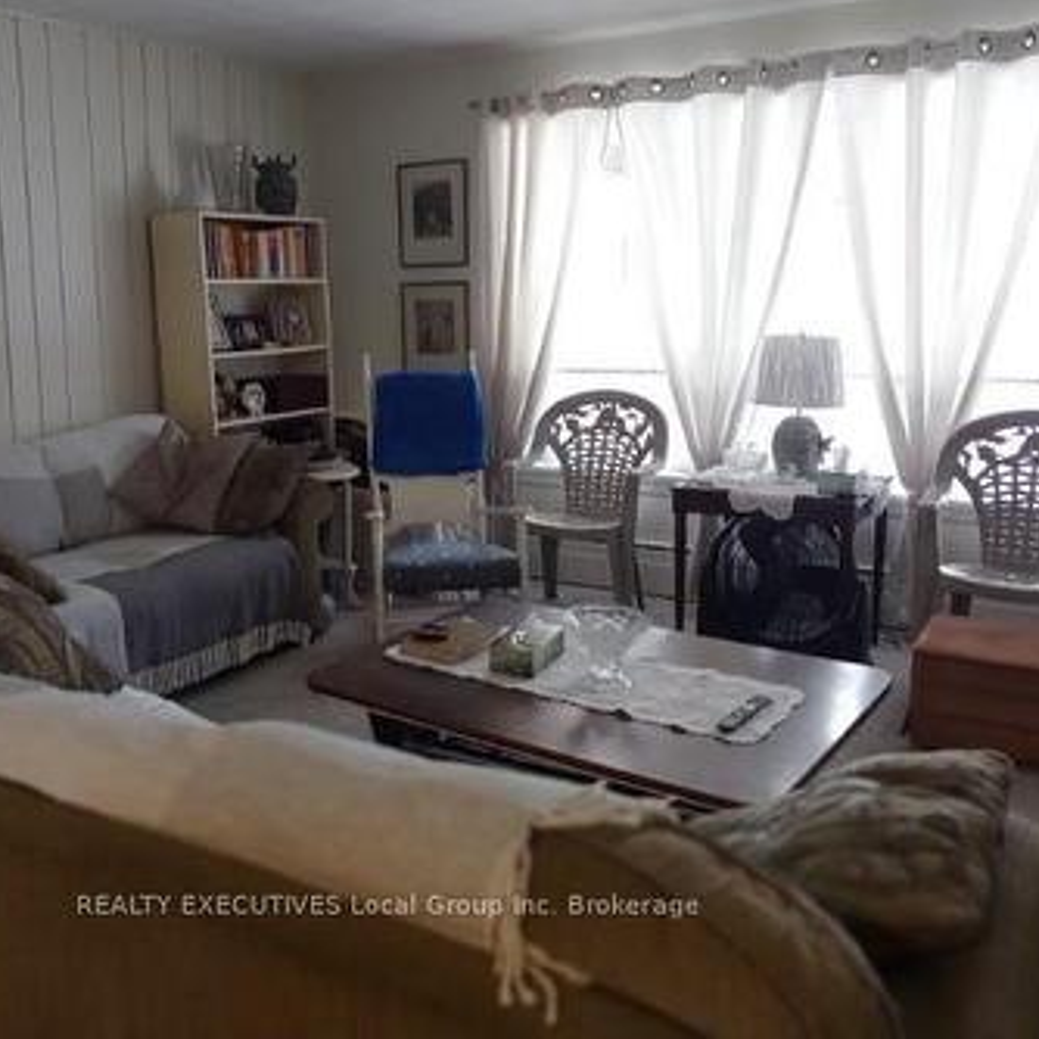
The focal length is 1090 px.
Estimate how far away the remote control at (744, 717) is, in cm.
233.2
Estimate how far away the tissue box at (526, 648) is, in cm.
265.6
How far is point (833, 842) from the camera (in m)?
1.000
